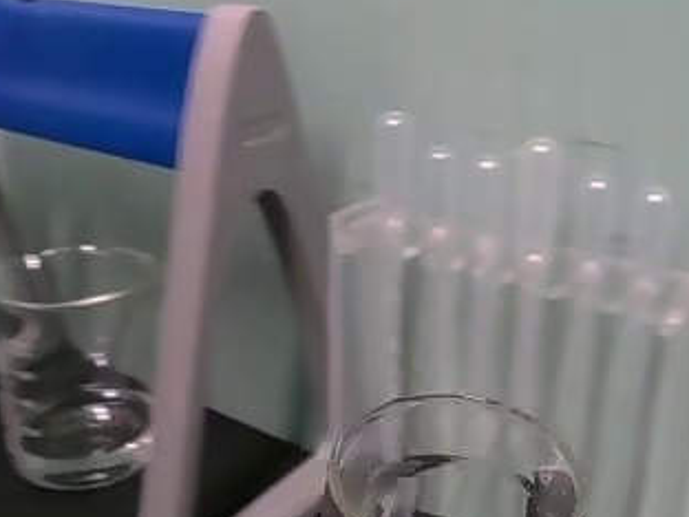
camera range to the spot at (208,82): 362 millimetres
more remote of the spot at (58,3) and the spot at (235,171): The spot at (58,3)
the spot at (91,347) vs the spot at (517,49) farther: The spot at (91,347)
